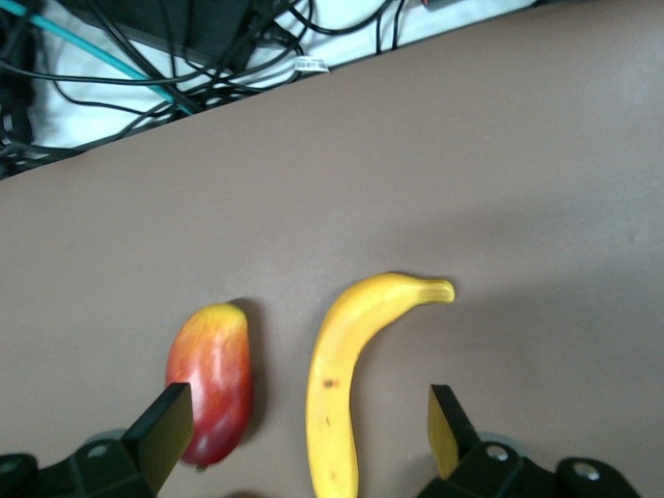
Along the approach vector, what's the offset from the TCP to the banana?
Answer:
0.112 m.
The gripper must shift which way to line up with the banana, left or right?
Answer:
Right.
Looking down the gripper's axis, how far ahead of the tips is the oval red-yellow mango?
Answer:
0.116 m.
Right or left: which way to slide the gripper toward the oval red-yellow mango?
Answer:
Left.
